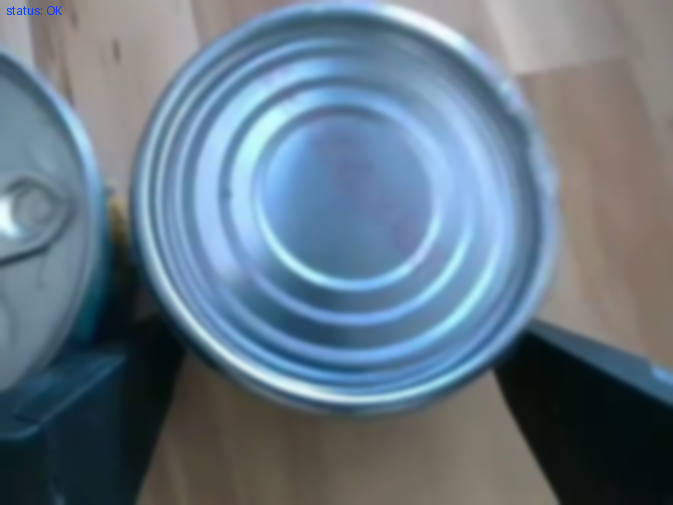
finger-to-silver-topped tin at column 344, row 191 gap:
37mm
